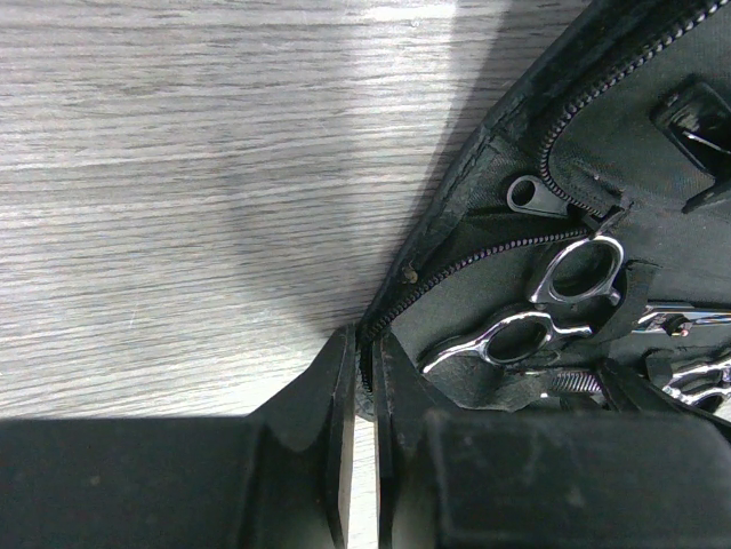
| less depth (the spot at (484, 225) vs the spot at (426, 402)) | The spot at (426, 402) |
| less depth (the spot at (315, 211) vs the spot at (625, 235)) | The spot at (315, 211) |
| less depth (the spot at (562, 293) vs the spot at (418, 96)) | The spot at (418, 96) |
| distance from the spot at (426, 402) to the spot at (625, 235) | 0.10 m |
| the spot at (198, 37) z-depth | 0.09 m |
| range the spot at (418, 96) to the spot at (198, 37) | 0.05 m |
